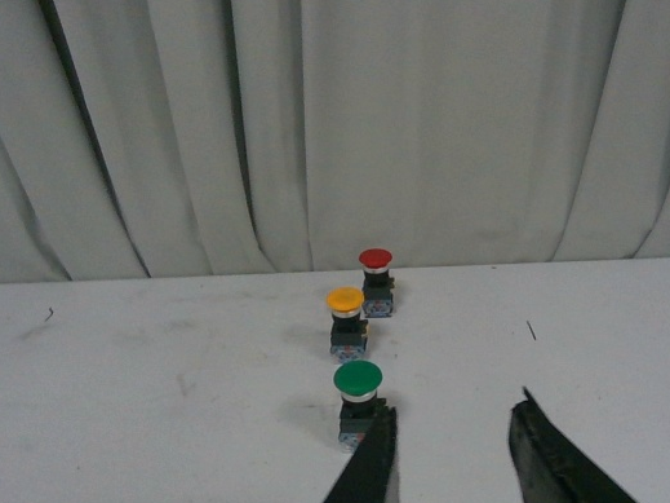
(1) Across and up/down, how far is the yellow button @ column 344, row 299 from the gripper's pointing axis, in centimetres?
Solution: Left 5.7cm, then down 18.7cm
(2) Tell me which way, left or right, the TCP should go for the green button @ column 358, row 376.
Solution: Left
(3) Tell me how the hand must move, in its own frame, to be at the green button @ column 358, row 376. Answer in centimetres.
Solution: Left 3.5cm, then down 18.3cm, then forward 24.0cm
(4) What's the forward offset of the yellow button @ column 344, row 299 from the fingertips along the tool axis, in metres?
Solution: 0.365m
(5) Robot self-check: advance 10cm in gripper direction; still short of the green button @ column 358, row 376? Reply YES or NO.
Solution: YES
